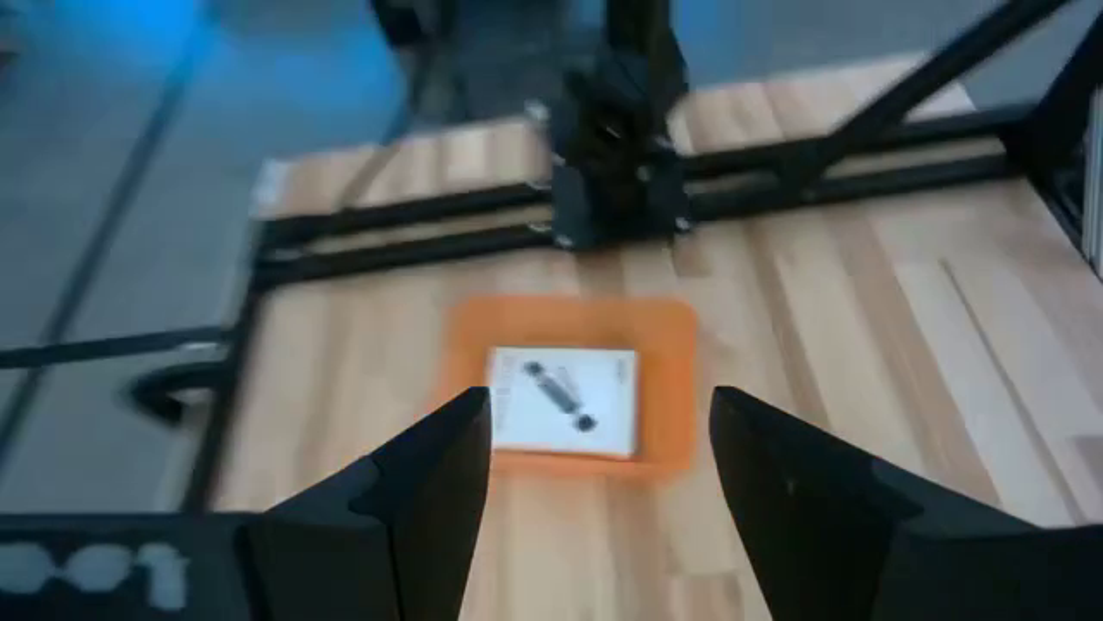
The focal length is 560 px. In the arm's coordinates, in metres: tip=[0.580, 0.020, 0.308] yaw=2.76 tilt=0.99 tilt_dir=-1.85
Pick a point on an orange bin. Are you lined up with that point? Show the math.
Orange bin: pixel (671, 328)
Going straight down, the gripper lands: below the picture
Gap right in the picture ≈ 0.040 m
Gap up in the picture ≈ 0.217 m
Picture right, in the arm's axes = (cos(yaw), sin(yaw)) = (cos(2.76), sin(2.76)) = (-0.928, 0.372)
Picture up, in the arm's axes = (-sin(yaw), cos(yaw)) = (-0.372, -0.928)
Move = gap right × picture right + gap up × picture up = 0.040 × (-0.928, 0.372) + 0.217 × (-0.372, -0.928) = (-0.118, -0.186) m
Goal = tip + move = (0.580, 0.020) + (-0.118, -0.186) = (0.462, -0.166) m
Distance to move = √((-0.118)² + (-0.186)²) = 0.220 m
Lined up (within 0.02 m)? 0.220 ≥ 0.02, so no
